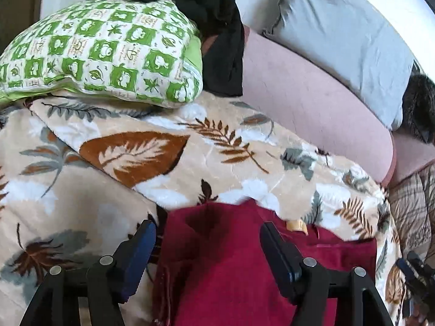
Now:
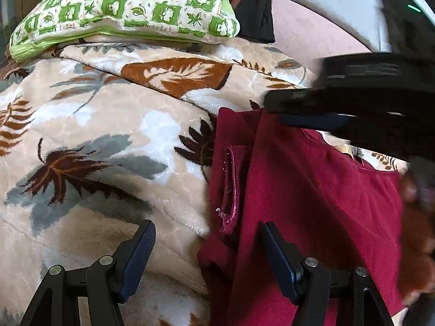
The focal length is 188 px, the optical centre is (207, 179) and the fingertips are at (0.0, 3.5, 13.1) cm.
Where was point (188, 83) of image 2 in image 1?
[139, 172]
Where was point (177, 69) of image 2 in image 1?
[133, 145]
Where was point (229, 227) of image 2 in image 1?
out of view
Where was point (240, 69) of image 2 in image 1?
[197, 141]
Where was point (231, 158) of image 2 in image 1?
[166, 276]
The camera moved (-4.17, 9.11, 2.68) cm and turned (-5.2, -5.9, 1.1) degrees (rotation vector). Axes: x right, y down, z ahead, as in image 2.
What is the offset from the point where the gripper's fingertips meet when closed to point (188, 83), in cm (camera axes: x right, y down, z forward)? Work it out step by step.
In image 1: (139, 172)
Lens distortion: too large to triangulate
Estimated depth: about 21.3 cm
Right of the camera: about -2.3 cm
Down from the camera: about -12.0 cm
From the fingertips = (right, down, depth) - fingertips = (-2.3, -12.0, 21.3) - (0.0, 3.5, 13.1) = (-2.3, -15.5, 8.2) cm
Is that point where the fingertips would close? no
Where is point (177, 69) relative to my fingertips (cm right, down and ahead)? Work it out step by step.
In image 1: (133, 145)
Lens distortion: too large to triangulate
Estimated depth: about 24.0 cm
Right of the camera: about -4.3 cm
Down from the camera: about -16.2 cm
From the fingertips = (right, down, depth) - fingertips = (-4.3, -16.2, 24.0) - (0.0, 3.5, 13.1) = (-4.3, -19.7, 10.9) cm
Is that point where the fingertips would close? no
